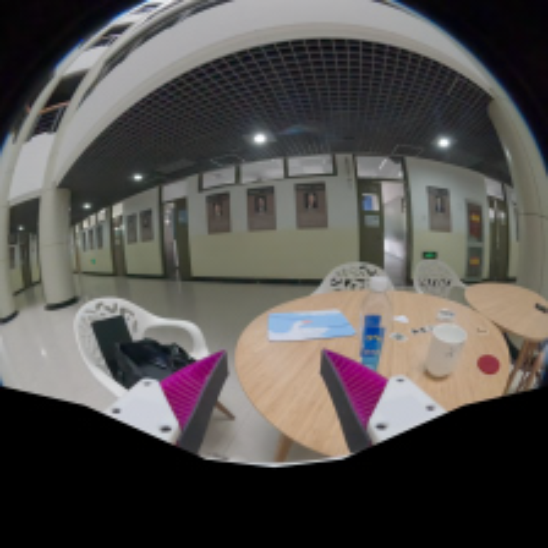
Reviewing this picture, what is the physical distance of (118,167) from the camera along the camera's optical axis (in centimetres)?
262.4

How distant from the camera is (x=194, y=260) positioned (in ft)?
16.451

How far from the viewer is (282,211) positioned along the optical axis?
4244 mm

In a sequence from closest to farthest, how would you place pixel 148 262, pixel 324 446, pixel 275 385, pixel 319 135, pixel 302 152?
pixel 324 446, pixel 275 385, pixel 319 135, pixel 302 152, pixel 148 262

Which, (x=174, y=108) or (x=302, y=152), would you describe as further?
(x=302, y=152)

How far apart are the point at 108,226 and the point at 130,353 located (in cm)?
678.5

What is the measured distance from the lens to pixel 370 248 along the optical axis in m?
4.029

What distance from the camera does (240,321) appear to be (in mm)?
2733

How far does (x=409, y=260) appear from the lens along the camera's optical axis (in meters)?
3.853

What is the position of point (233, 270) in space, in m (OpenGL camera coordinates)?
(-0.926, 0.066, -4.817)

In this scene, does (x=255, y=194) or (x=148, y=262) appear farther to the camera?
(x=148, y=262)

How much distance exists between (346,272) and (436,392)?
54.06 inches

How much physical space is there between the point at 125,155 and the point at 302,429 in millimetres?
3734

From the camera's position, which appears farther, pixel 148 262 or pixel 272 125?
pixel 148 262

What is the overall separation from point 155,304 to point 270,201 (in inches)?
118.32

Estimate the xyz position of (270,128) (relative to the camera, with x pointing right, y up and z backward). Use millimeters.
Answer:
(-57, 2035, -2511)

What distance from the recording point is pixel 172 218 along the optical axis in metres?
4.928

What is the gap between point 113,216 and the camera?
519.9 cm

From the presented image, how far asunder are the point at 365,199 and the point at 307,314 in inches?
152.63

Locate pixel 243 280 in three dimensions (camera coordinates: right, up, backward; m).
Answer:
(-0.696, -0.154, -4.788)

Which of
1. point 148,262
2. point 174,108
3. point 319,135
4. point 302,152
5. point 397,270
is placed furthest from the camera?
point 148,262

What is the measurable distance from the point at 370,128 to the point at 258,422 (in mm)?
3649

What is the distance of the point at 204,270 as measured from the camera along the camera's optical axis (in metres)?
5.009
